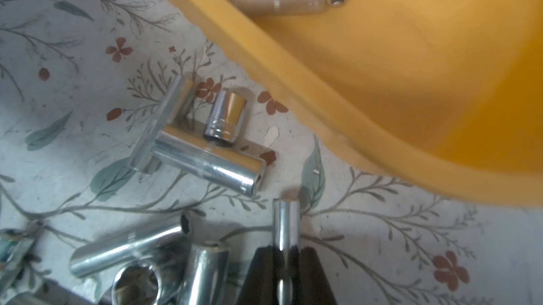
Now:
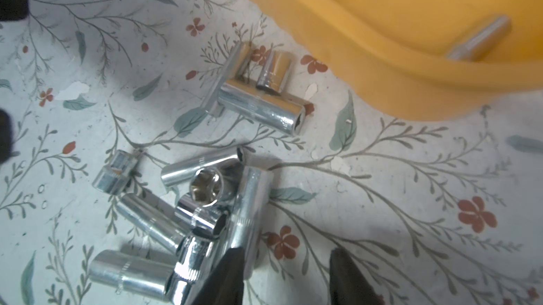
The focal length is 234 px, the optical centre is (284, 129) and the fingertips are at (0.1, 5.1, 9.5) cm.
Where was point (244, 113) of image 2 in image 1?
[189, 170]
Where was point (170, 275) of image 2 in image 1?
out of view
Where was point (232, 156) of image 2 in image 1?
[174, 229]
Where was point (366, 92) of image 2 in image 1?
[332, 144]
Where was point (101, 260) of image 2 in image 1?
out of view
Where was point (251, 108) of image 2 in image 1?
[198, 164]
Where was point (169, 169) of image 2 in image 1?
[82, 254]
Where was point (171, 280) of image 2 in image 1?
out of view
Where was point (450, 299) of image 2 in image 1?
out of view
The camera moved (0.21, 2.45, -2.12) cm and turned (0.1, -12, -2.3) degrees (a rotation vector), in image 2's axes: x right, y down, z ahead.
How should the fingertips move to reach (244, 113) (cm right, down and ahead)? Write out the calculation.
Match in image 1: (189, 170)
Lens distortion: small
With the camera's turn undone = (189, 170) rotated by (-0.1, 12, 2.3) degrees = (241, 165)
Disparity in y = 165 - 113 = 52 px
Pixels from centre = 165 - 129 = 36 px
Depth = (focal length * move down - pixels from centre * move ahead) / disparity = (234 * 2.45 - 36 * (-2.12)) / 52 = (573.3 - (-76.32)) / 52 = 649.62 / 52 = 12.5 cm
Right of the camera = (x - centre x) * depth / focal length = (244 - 284) * 12.5 / 234 = -2.1 cm
Down from the camera = (y - centre y) * depth / focal length = (113 - 129) * 12.5 / 234 = -0.9 cm
Offset = (right, down, depth) - fingertips = (-2.1, -0.9, 12.5) - (0.1, 5.1, 9.5) = (-2.2, -6.0, 3.0) cm
If I closed now, would that point be between the fingertips? no
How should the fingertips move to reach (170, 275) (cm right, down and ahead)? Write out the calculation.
Match in image 1: out of view, so can't triangulate
Depth by eye ≈ 11.7 cm
Right of the camera ≈ -5.7 cm
Down from the camera ≈ 6.8 cm
Offset = (right, down, depth) - fingertips = (-5.7, 6.8, 11.7) - (0.1, 5.1, 9.5) = (-5.8, 1.7, 2.2) cm
If I closed now, would that point be between the fingertips? no
